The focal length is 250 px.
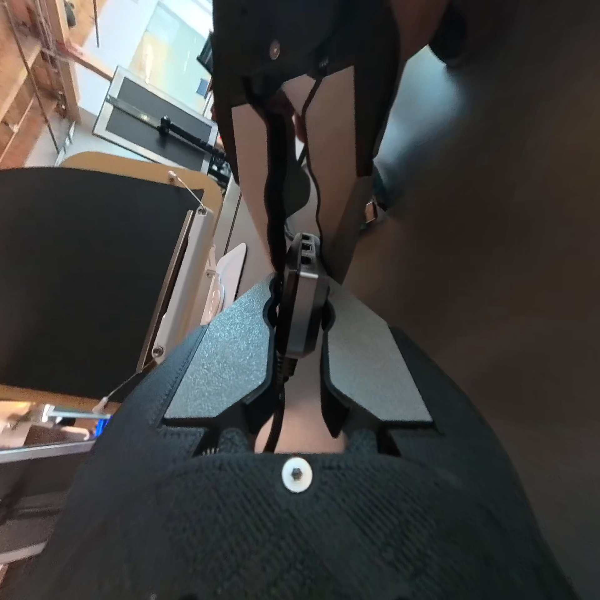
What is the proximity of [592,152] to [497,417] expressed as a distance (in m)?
0.12

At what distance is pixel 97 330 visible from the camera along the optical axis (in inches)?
11.73

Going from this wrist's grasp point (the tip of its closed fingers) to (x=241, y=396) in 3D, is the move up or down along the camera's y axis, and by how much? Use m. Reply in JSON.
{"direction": "down", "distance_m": 0.042}

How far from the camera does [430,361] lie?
0.261 feet

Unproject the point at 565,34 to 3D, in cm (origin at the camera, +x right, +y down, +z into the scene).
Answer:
(13.0, -13.0, 12.3)

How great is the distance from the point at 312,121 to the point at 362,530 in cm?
14.3

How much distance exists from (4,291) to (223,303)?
10.49 inches

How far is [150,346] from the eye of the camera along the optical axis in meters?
0.30

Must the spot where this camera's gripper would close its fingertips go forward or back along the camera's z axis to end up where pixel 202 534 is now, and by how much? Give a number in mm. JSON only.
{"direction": "back", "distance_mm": 110}

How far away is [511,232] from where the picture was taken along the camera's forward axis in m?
0.12

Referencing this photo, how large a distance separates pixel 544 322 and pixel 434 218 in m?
0.08

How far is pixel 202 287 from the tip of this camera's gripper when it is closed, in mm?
530

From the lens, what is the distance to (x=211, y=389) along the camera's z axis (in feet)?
0.23

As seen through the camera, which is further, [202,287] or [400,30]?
[202,287]

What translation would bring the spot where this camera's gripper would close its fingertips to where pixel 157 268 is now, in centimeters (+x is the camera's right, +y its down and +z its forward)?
(-18.1, -2.5, 17.0)

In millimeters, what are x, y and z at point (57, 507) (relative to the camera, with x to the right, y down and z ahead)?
(-534, 456, 554)

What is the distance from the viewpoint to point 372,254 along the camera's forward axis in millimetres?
188

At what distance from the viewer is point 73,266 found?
0.32 metres

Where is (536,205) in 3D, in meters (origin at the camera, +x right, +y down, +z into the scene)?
(0.107, -0.043, 0.114)

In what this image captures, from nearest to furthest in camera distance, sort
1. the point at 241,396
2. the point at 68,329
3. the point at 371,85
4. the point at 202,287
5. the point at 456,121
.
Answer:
the point at 241,396 < the point at 371,85 < the point at 456,121 < the point at 68,329 < the point at 202,287

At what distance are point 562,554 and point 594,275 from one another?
0.313 ft

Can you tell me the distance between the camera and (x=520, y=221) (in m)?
0.12

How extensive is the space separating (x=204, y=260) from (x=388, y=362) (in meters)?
0.32

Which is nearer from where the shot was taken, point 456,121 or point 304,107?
point 304,107

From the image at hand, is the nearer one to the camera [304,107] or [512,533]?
[512,533]

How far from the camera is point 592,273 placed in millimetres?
94

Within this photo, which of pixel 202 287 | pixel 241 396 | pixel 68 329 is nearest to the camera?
pixel 241 396
